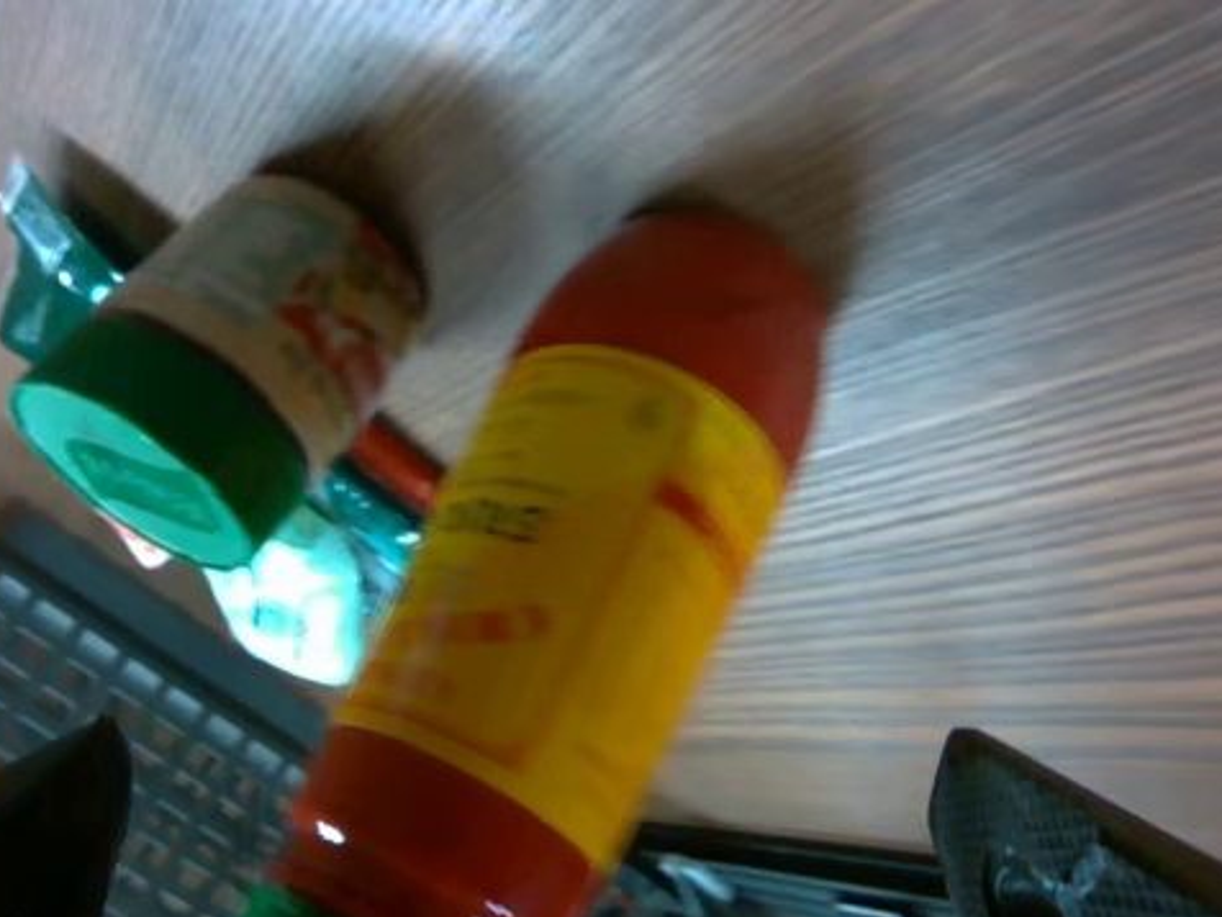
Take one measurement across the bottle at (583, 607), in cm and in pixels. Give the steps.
True size ≈ 5.0 cm
Endpoints: (425, 536), (703, 662)
Size in the image = √((703 − 425)² + (662 − 536)²) = 305 px
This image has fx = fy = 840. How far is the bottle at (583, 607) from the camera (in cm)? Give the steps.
Depth = focal length × true size / size in the image = 840 × 5.0 / 305 = 13.8 cm
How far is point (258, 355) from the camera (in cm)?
18.1
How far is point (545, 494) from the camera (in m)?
0.132
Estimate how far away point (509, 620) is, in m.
0.123
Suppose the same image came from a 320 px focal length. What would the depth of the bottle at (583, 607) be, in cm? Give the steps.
Depth = focal length × true size / size in the image = 320 × 5.0 / 305 = 5.2 cm
